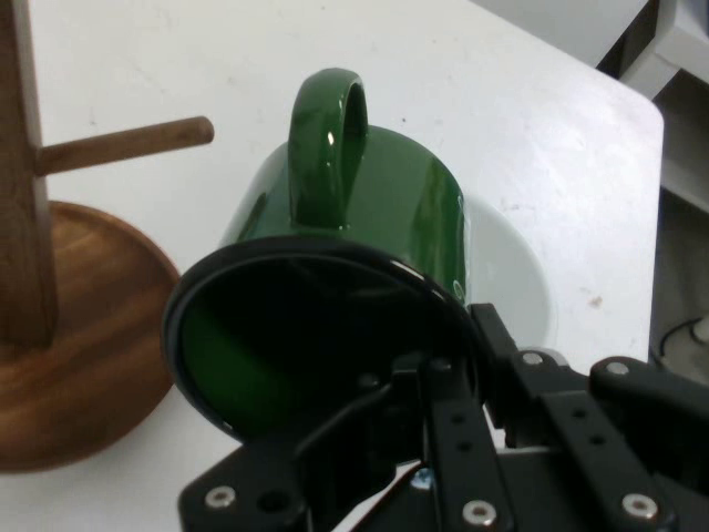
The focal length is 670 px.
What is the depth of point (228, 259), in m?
0.156
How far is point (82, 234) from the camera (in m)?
0.368
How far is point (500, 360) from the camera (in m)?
0.155
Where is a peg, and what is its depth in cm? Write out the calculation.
Pixel: (123, 145)
Edge pixels: (35, 162), (213, 128)
Size in the image = sqrt((213 - 35)^2 + (162 - 128)^2) = 181 px
True size: about 6.2 cm
Depth = focal length * true size / size in the image = 670 * 6.2 / 181 = 23.0 cm
